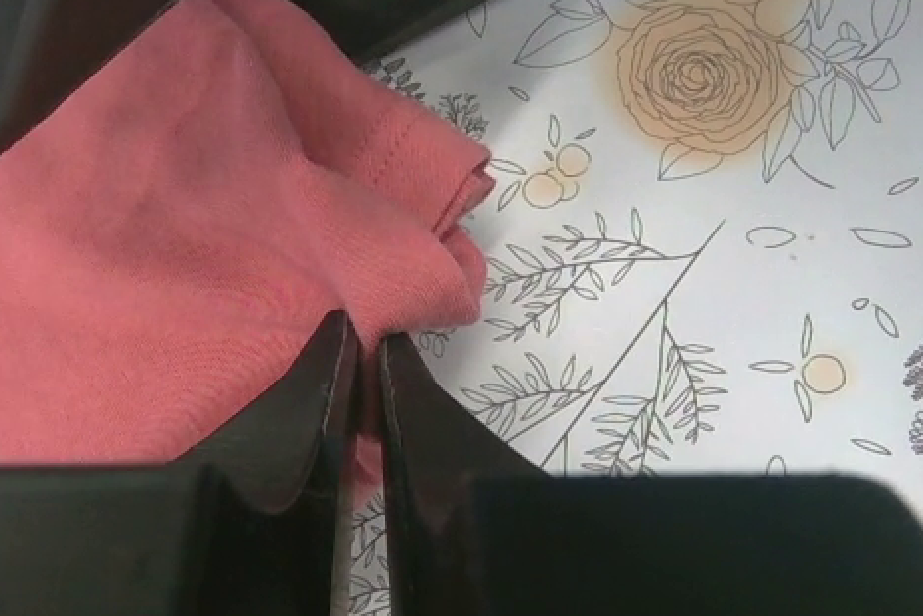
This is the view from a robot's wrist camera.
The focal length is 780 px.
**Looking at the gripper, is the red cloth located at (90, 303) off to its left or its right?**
Left, I think.

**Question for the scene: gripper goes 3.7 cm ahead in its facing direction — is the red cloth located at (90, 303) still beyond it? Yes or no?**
No.

